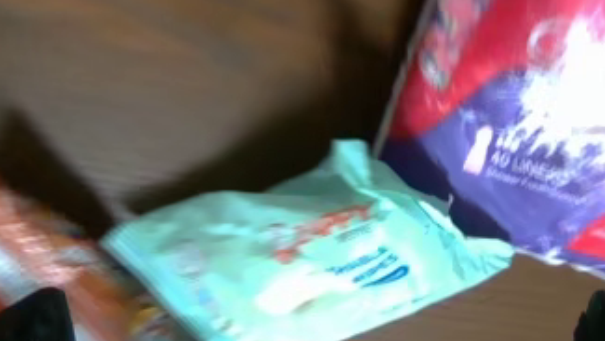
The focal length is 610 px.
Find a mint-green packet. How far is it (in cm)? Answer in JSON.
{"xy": [295, 265], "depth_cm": 20.6}
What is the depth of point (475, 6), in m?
0.202
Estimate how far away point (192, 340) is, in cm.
24.0
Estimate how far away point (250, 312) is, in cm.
22.1
